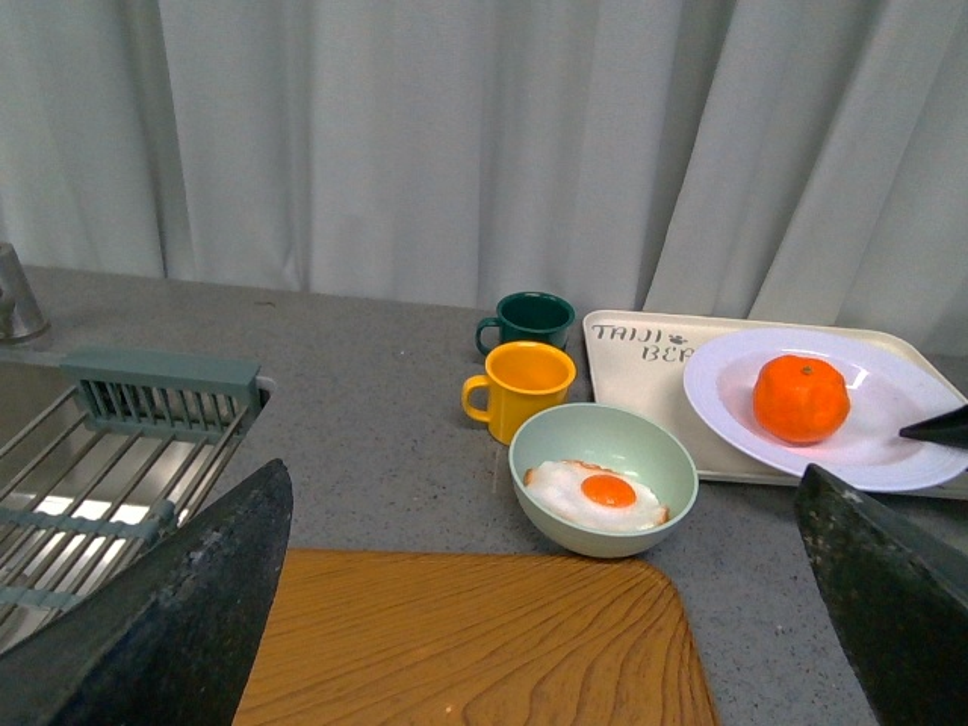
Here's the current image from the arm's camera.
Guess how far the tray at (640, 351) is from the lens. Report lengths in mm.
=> approximately 660 mm
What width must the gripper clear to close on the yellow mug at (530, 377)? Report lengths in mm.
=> approximately 90 mm
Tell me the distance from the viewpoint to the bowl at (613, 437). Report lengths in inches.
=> approximately 18.8 in
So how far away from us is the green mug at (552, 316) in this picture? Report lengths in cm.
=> approximately 60.6 cm
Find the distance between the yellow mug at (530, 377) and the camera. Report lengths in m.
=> approximately 0.529 m
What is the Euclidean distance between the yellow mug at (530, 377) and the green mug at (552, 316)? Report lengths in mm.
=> approximately 101 mm
